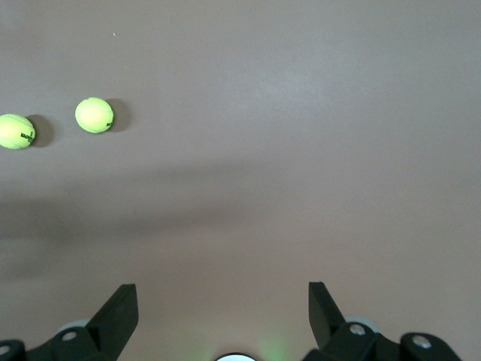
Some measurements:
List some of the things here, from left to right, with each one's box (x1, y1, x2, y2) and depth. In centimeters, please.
1. yellow tennis ball: [0, 114, 35, 149], 56.4 cm
2. yellow tennis ball: [75, 98, 113, 133], 54.8 cm

